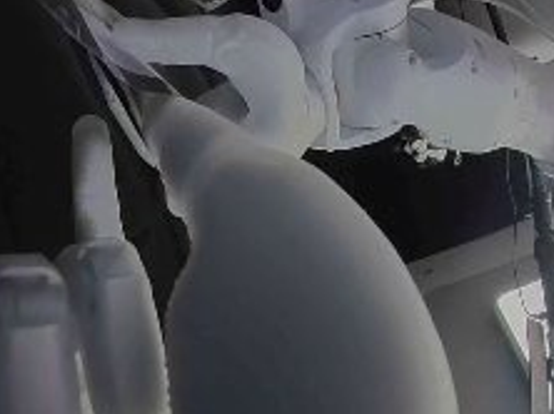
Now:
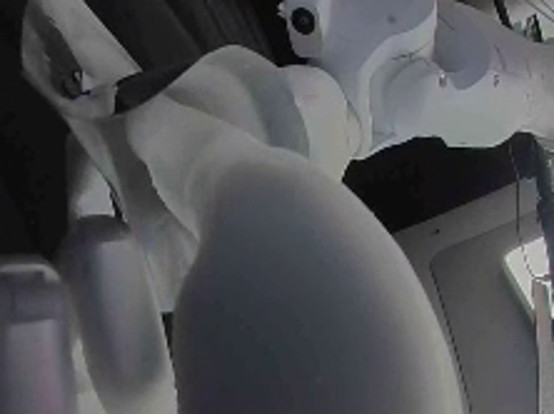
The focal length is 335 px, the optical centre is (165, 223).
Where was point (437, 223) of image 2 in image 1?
[432, 262]
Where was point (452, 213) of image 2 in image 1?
[447, 253]
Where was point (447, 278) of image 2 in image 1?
[440, 317]
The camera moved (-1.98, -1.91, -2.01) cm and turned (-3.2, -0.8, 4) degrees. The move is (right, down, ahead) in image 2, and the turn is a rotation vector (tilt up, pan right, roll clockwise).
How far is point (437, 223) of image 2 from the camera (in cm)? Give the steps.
In image 1: (432, 262)
Lens distortion: too large to triangulate
Depth by eye ≈ 227.5 cm
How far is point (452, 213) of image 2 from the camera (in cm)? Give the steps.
In image 1: (447, 253)
Lens distortion: too large to triangulate
Depth by eye ≈ 218.3 cm
